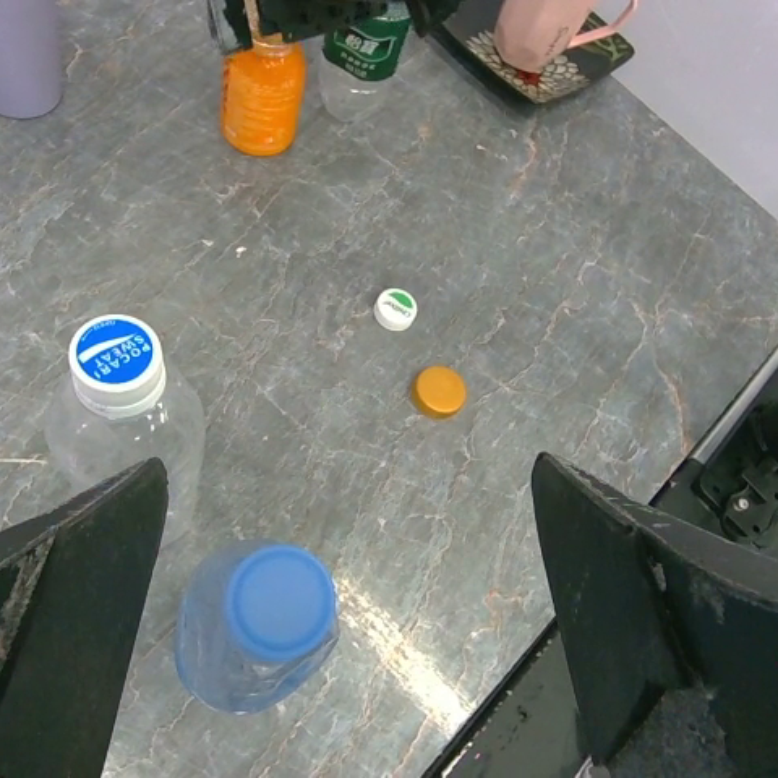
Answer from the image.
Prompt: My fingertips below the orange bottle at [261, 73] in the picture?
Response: yes

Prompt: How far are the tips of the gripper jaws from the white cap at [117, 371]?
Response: 0.100m

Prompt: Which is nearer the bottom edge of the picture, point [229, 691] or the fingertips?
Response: point [229, 691]

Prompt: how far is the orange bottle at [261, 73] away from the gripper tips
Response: 0.413m

